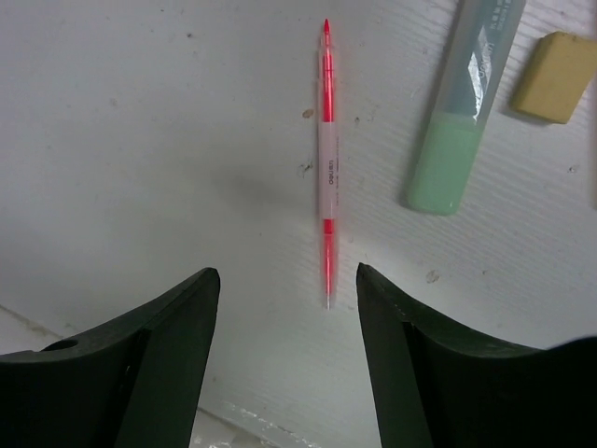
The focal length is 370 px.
- Gripper pointing at the red pen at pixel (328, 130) with under 1 cm of offset from its axis?
- no
- Gripper pointing at the green marker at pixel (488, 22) with under 5 cm of offset from its axis?
- no
- Along the line the hand is pointing, how far ahead of the fingertips does the green marker lie? Use a full sentence.
- The forward distance from the fingertips along the tool axis to the green marker is 8.4 cm.
- Can you tell how far the red pen is from the camera? Use a full sentence.
- Seen from the camera, the red pen lies at a depth of 17.9 cm.
